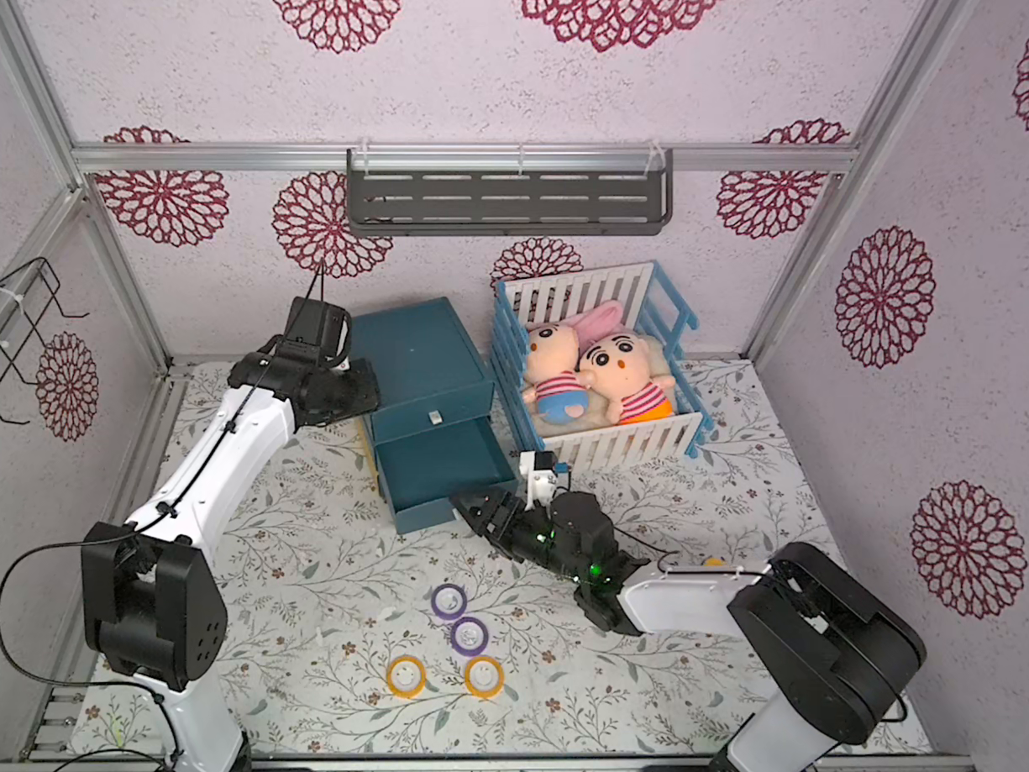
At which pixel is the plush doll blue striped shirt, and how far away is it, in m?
(564, 400), 1.038 m
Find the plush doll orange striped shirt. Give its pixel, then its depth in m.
(618, 367), 1.020 m
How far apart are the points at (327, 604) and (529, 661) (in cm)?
30.1
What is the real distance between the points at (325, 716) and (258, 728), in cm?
8.8
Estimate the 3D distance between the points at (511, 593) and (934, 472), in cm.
59.6
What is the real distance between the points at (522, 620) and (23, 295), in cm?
80.5
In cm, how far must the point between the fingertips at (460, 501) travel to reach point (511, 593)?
17.2
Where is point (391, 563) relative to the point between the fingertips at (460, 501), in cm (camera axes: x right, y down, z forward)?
-10.3, 10.7, 8.9
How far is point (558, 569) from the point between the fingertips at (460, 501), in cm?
17.5
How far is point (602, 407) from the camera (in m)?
1.067
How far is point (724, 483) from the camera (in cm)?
105.5
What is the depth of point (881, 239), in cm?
94.1
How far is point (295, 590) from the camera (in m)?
0.936
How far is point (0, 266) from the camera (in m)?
0.822
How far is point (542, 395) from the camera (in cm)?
105.1
